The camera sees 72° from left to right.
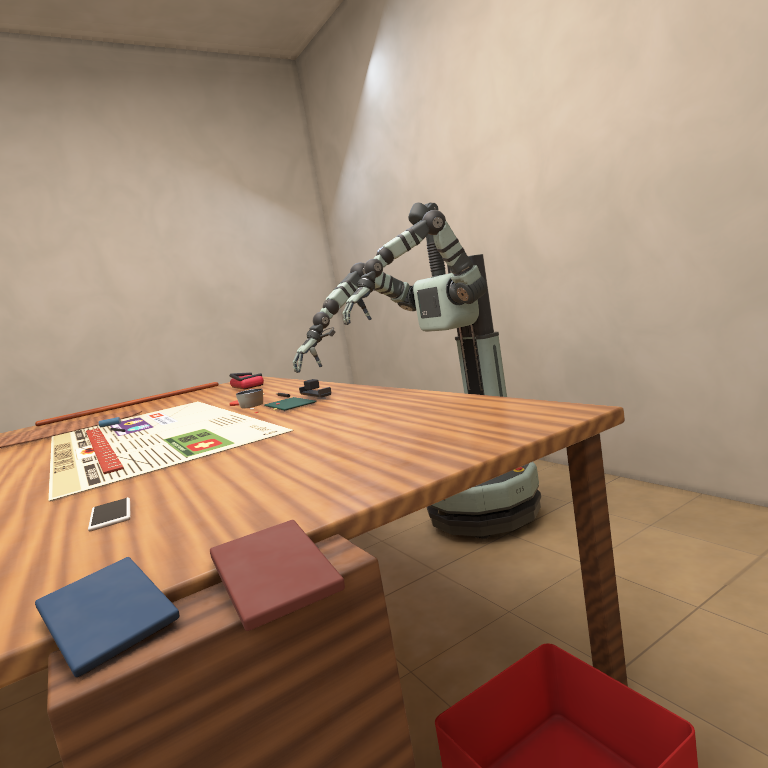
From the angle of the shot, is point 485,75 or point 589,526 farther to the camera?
point 485,75

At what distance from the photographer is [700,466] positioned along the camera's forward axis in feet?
7.665

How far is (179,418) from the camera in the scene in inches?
84.52

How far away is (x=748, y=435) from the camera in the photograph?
2141mm

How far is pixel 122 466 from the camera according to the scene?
142.1 cm

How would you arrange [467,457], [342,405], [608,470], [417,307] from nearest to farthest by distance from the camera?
[467,457], [342,405], [417,307], [608,470]

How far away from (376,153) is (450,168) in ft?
2.744

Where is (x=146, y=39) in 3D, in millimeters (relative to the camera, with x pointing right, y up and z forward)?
(-1714, 2486, 3829)

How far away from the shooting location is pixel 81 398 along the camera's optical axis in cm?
378.0

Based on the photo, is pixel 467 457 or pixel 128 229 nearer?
pixel 467 457

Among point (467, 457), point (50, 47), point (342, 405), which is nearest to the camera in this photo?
point (467, 457)

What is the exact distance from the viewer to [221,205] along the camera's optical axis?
13.904ft

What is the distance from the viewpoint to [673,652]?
1.449 m

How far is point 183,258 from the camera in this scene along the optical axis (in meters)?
4.103

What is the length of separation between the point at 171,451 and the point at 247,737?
3.380 ft

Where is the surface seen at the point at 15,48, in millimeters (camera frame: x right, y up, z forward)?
(-2430, 2213, 3500)

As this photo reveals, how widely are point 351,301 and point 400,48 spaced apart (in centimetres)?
235.4

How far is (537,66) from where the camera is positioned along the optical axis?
101.36 inches

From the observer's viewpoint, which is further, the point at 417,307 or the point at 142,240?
the point at 142,240

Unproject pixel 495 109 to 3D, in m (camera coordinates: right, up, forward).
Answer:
(0.598, 1.472, 2.846)

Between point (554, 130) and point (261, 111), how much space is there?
108.99 inches

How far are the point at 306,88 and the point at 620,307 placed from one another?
11.139 ft

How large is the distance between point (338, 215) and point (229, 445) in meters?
3.396
